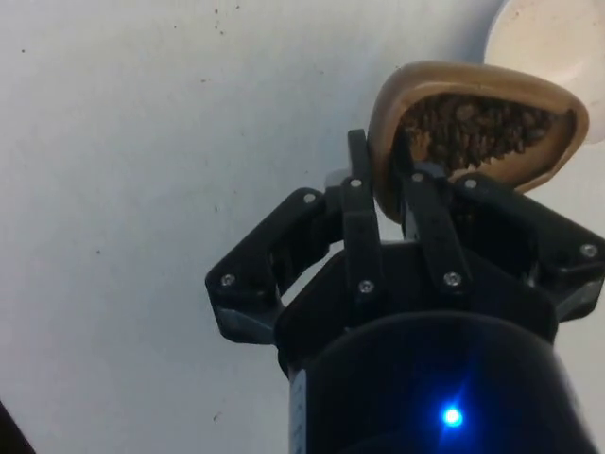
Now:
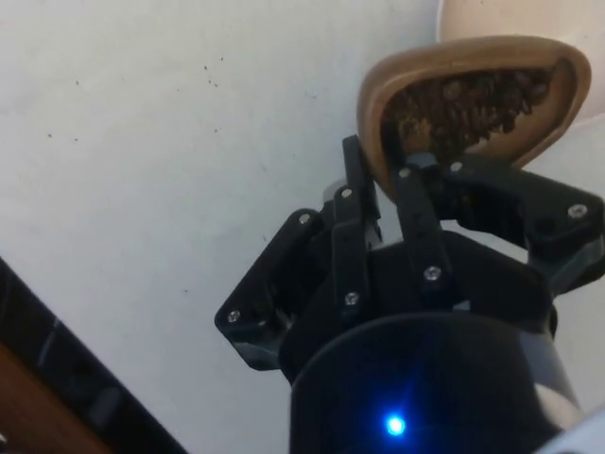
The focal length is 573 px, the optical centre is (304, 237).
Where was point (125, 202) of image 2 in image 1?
[57, 137]
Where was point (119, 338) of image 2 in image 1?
out of view
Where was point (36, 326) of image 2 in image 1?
out of view
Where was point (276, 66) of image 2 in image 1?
[294, 32]
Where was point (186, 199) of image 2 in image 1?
[138, 148]
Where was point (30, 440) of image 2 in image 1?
out of view
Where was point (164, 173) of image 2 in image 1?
[121, 114]
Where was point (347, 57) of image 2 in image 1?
[367, 42]
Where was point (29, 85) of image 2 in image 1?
out of view
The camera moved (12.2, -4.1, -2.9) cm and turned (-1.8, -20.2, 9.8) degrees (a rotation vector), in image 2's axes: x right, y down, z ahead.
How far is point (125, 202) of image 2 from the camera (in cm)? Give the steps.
Same point in image 1: (57, 137)
Lens distortion: small
Corrected for the turn = (57, 137) rotated by (1.8, 20.2, -9.8) degrees = (258, 151)
Parallax in x = 258 - 125 = 133 px
Pixels from centre = 258 - 304 = -46 px
Depth = (focal length * move right - pixels from centre * move ahead) / parallax = (573 * 12.2 - (-46) * (-2.9)) / 133 = (6990.6 - 133.4) / 133 = 6857.2 / 133 = 51.6 cm
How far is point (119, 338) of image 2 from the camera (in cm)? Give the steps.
Same point in image 1: out of view, so can't triangulate
Depth by eye: about 63.2 cm
